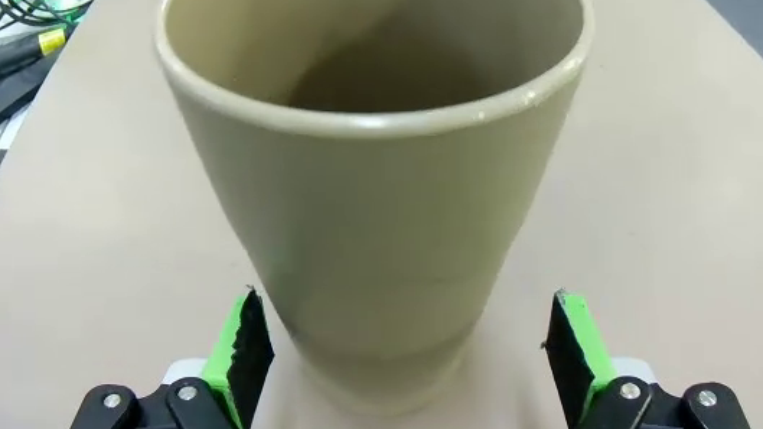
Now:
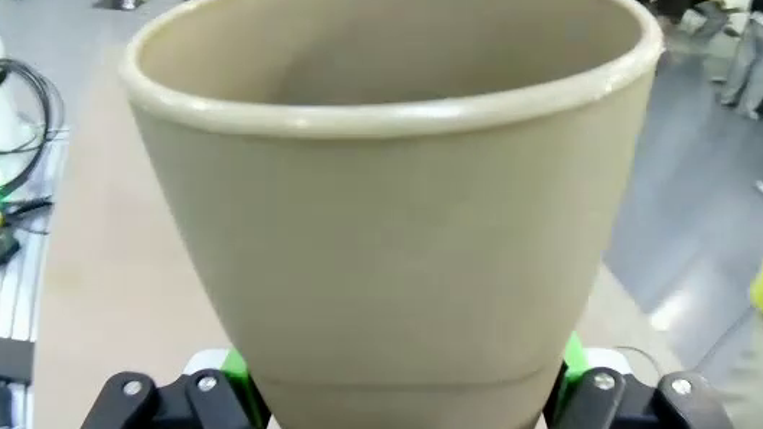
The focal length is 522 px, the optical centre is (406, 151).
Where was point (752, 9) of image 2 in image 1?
out of view
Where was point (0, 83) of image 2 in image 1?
out of view
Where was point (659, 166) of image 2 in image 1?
out of view
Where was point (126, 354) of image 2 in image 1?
[134, 122]
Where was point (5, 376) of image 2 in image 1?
hidden
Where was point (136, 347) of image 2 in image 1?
[150, 113]
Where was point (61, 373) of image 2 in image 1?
[42, 148]
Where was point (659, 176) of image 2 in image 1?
out of view
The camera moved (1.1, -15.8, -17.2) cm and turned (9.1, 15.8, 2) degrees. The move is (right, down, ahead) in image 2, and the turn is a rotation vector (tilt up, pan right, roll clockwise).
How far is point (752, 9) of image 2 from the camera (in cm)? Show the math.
In image 1: out of view, so can't triangulate
Depth by eye ≈ 337.0 cm
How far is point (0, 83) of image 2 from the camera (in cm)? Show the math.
In image 1: out of view, so can't triangulate
Depth by eye ≈ 65.8 cm
